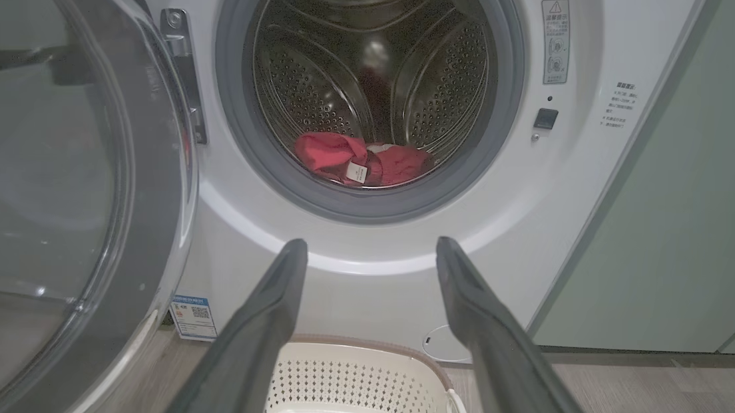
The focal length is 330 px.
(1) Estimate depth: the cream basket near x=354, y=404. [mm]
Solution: 535 mm
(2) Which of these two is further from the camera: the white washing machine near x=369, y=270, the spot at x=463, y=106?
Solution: the white washing machine near x=369, y=270
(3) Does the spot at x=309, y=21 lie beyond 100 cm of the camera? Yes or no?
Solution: no
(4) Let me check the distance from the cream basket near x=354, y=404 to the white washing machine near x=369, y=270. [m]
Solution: 0.244 m
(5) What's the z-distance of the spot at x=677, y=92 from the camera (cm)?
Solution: 35.5 cm
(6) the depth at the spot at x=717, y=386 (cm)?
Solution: 62.8 cm
